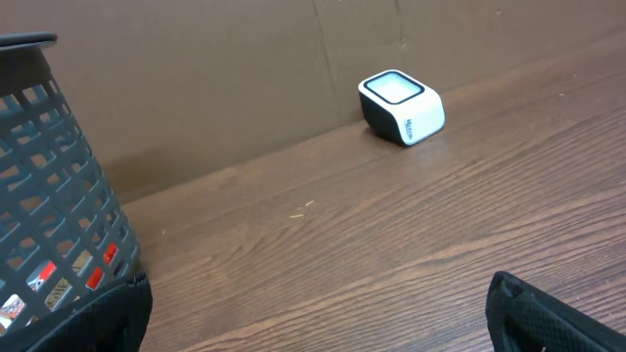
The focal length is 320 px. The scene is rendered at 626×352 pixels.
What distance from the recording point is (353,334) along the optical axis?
26.1 centimetres

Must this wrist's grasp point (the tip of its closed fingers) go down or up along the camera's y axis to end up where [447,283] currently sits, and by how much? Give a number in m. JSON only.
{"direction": "down", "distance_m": 0.059}

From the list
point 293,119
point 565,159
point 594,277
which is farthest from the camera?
point 293,119

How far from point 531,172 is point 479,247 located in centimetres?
13.8

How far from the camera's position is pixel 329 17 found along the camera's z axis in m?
0.55

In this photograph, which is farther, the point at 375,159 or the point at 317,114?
the point at 317,114

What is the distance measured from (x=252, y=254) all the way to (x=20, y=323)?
208mm

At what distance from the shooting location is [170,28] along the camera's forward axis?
1.691 feet

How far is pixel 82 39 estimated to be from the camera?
501mm

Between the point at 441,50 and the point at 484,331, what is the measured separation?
2.065ft

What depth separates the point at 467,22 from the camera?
0.59 metres

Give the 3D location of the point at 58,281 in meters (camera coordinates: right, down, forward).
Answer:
(-0.206, 0.084, 0.252)

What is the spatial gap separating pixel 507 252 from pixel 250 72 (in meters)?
0.48

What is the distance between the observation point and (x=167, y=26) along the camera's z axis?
20.20 inches

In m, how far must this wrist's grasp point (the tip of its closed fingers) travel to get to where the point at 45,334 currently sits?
0.06

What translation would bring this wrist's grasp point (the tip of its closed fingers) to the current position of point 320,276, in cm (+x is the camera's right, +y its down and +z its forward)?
(0.7, 6.7, 22.8)

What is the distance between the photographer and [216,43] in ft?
1.76

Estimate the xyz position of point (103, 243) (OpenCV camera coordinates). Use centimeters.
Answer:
(-21.3, 6.7, 31.7)

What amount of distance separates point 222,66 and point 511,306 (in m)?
0.57

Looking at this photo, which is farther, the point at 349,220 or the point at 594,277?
the point at 349,220

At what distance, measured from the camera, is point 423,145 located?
1.602ft

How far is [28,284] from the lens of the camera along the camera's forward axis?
238 mm

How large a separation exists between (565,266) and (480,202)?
103mm

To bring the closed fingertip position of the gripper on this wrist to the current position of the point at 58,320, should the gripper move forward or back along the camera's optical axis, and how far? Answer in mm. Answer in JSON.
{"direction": "back", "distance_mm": 31}

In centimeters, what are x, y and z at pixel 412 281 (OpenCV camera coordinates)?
(8.9, 9.4, 28.8)

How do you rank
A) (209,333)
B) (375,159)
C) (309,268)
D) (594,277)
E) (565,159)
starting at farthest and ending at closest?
(375,159) → (565,159) → (309,268) → (209,333) → (594,277)

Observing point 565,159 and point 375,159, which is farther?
point 375,159
